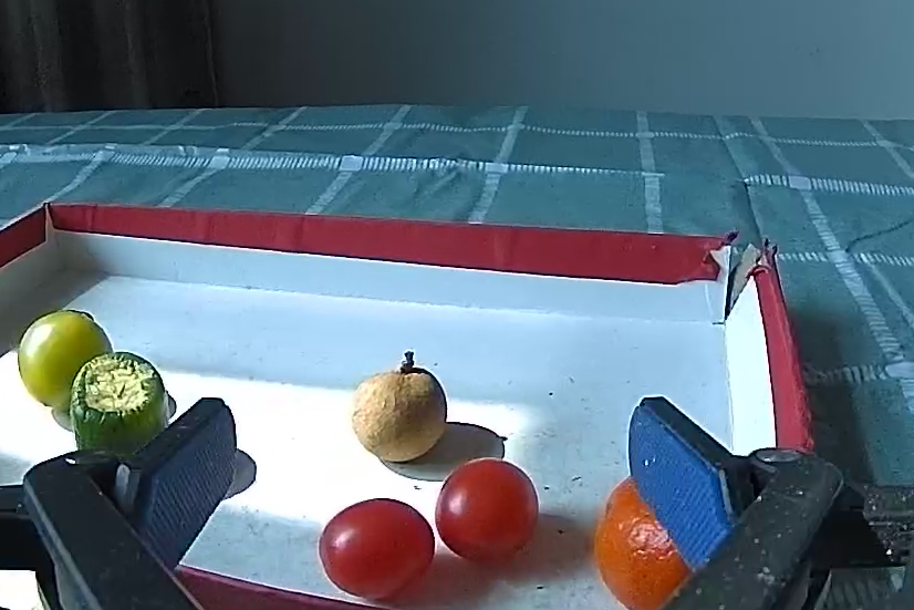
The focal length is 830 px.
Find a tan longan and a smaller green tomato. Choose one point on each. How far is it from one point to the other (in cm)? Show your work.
Tan longan: pixel (402, 415), depth ≈ 23.6 cm
Smaller green tomato: pixel (62, 354), depth ≈ 25.6 cm
Difference in the image plane ≈ 11.5 cm
Depth difference = 25.6 - 23.6 = 2.0 cm
Total distance = √(difference in the image plane² + depth difference²) = √(11.5² + 2.0²) = 11.7 cm
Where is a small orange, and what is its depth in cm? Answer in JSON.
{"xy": [637, 546], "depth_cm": 17.2}
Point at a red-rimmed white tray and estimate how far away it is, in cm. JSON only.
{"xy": [333, 236], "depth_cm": 33.9}
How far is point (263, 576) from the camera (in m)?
0.201
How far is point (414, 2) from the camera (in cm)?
120.3
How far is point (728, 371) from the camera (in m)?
0.278
